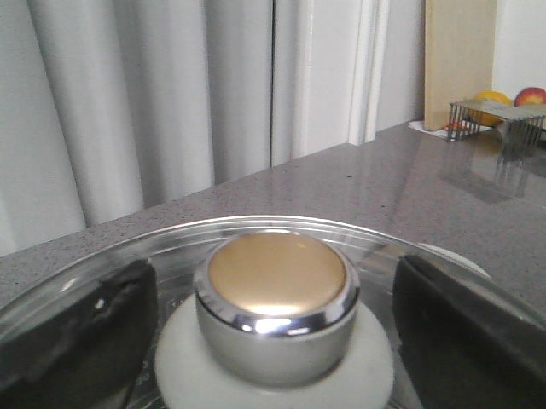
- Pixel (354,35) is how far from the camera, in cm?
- 72.4 cm
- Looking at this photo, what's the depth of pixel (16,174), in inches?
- 17.0 in
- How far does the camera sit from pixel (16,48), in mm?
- 398 mm
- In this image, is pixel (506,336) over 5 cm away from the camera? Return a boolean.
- True
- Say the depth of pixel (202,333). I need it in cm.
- 10.5 cm
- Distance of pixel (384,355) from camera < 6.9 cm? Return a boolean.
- False
